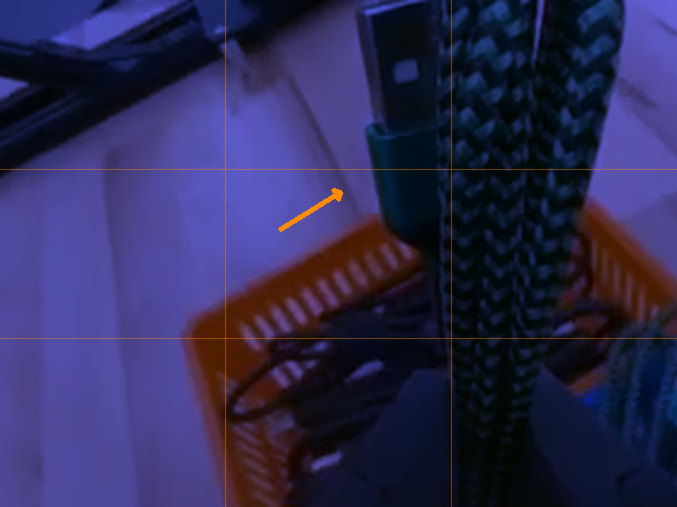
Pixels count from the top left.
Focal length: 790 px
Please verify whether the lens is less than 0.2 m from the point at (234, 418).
no

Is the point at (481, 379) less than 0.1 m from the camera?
yes

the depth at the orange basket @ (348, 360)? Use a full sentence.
The orange basket @ (348, 360) lies at roughly 0.273 m from the camera.

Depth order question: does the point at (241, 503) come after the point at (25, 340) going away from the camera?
no

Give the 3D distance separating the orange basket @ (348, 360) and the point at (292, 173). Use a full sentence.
Between the orange basket @ (348, 360) and the point at (292, 173), the distance is 0.188 m.

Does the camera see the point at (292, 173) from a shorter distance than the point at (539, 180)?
no

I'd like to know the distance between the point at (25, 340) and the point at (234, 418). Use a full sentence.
The real-world distance between the point at (25, 340) and the point at (234, 418) is approximately 0.212 m.

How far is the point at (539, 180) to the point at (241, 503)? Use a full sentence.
The direct distance between the point at (539, 180) and the point at (241, 503) works out to 0.192 m.

